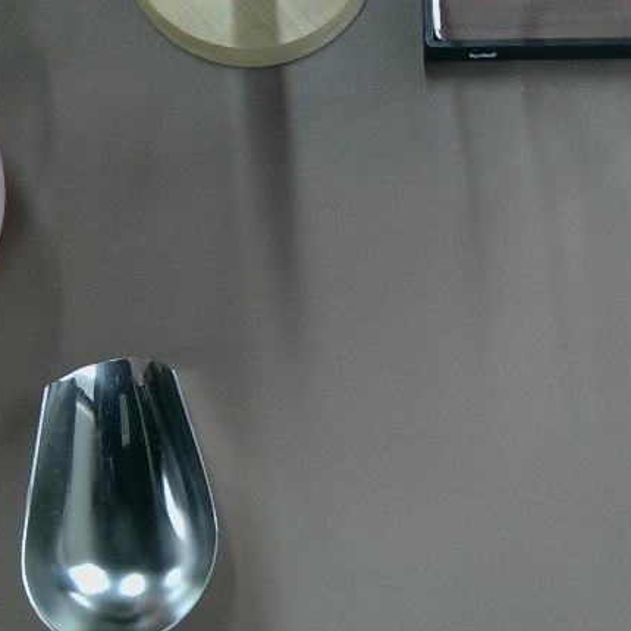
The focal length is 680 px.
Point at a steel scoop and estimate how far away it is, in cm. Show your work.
Position in the image: (119, 514)
Endpoints: (25, 518), (216, 541)
Apparent size = √((216 - 25)² + (541 - 518)²) = 192 px
Actual size ≈ 9.7 cm
Distance = focal length × actual size / apparent size = 680 × 9.7 / 192 = 34.4 cm
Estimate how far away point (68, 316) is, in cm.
38.2
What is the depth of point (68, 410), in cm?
35.7
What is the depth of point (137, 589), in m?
0.341
